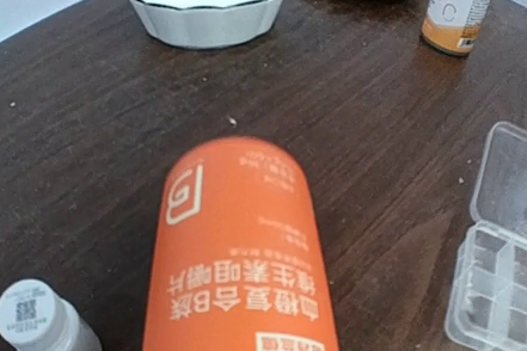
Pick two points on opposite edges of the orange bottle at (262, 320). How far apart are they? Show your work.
True span ≈ 4.6 cm
Endpoints: (146, 322), (332, 319)
Span in pixels = √((332 - 146)² + (322 - 319)²) = 186 px
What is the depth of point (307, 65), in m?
0.294
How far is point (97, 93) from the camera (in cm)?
27.6
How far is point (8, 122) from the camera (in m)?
0.262
